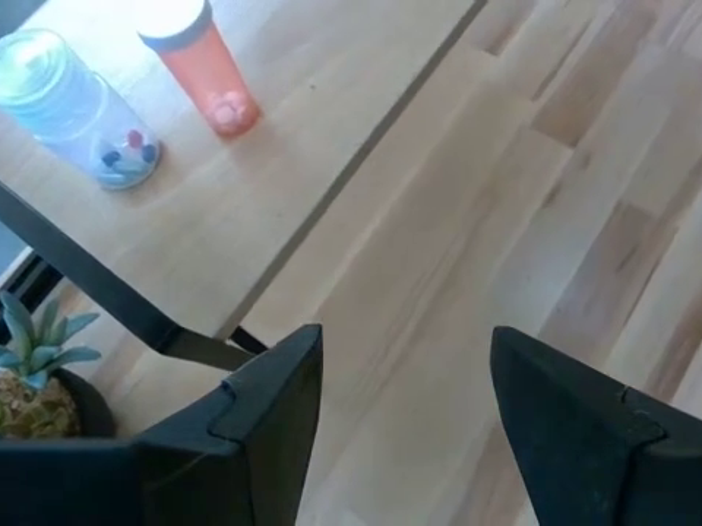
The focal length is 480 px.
- real distance pixel (x=689, y=53) to pixel (x=497, y=294) (m): 0.250
- pixel (x=133, y=176) distance from pixel (x=125, y=159) (m): 0.010
- pixel (x=133, y=176) observed depth (m): 0.210
- viewer distance to pixel (x=233, y=225) (m): 0.200
- pixel (x=185, y=161)–pixel (x=233, y=225) distance (m): 0.041
